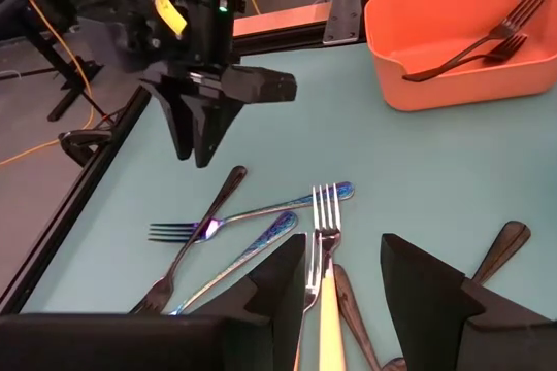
From the gripper's perspective, how far above or below its aim is the dark fork seen at (x=513, y=22)?
Up: 0.106 m.
what's the side-to-side gap from the fingers to the dark fork seen at (x=513, y=22)
Right: 0.221 m.
what's the side-to-side gap from the fingers to the silver fork seen at (x=165, y=232)
Left: 0.164 m.
The dark fork seen at (x=513, y=22): still ahead of the fingertips after they advance 0.1 m in the direction they face? Reply YES or NO.
YES.
